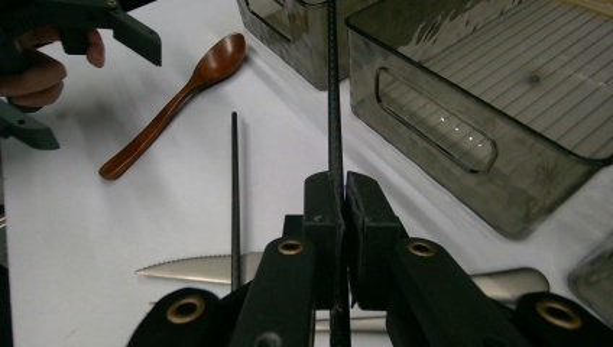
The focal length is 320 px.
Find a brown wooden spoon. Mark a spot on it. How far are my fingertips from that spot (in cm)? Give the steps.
Where the fingertips would meet: at (331, 192), depth ≈ 11.2 cm
Brown wooden spoon: at (220, 61), depth ≈ 29.8 cm
Ahead = object depth - fingertip depth = 29.8 - 11.2 = 18.6 cm
Right of the fingertips ≈ -9.0 cm
Down from the fingertips ≈ -11.3 cm
Straight-line distance = √(ahead² + right² + down²) = √(18.6² + (-9.0)² + (-11.3)²) = 23.6 cm
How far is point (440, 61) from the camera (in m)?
0.274
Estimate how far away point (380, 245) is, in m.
0.071
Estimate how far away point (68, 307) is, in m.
0.196
